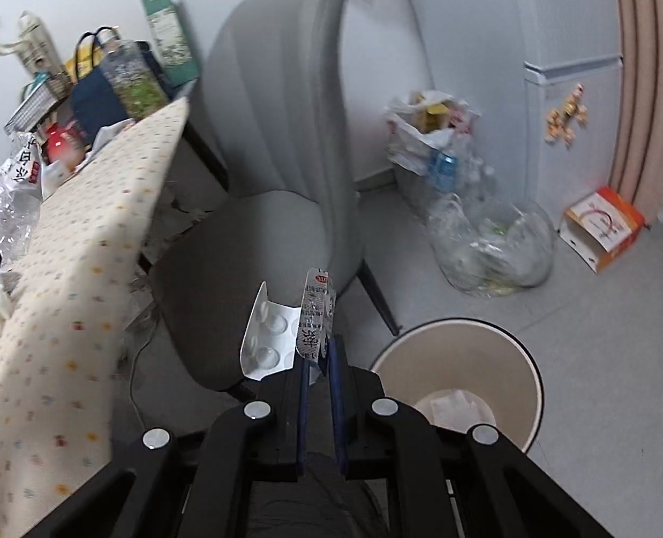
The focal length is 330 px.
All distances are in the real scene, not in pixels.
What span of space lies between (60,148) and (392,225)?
3.552 ft

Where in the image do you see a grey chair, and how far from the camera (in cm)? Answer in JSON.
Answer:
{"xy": [283, 173], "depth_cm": 71.0}

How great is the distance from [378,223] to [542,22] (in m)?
0.893

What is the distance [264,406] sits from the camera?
0.254ft

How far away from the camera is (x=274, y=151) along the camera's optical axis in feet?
2.244

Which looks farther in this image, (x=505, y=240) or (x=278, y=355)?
(x=505, y=240)

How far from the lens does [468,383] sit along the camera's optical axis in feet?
1.781

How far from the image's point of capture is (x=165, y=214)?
1144mm

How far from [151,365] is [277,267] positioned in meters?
0.893

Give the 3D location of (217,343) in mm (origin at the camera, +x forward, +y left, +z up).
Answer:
(517, 190, -126)

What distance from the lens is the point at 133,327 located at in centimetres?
123.2

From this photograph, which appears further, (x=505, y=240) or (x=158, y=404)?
(x=158, y=404)

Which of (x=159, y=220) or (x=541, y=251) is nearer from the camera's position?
(x=541, y=251)

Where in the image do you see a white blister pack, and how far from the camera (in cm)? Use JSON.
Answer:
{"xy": [270, 338], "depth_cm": 13.6}

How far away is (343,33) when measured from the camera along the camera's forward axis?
0.859 meters

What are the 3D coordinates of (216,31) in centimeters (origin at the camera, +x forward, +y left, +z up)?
(76.5, 34.1, 72.6)

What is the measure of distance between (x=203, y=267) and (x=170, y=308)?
0.113 meters

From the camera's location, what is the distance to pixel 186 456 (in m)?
0.063

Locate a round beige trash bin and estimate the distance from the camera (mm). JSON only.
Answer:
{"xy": [460, 378], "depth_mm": 544}

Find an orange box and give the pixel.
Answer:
(601,226)

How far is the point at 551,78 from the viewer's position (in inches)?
20.90
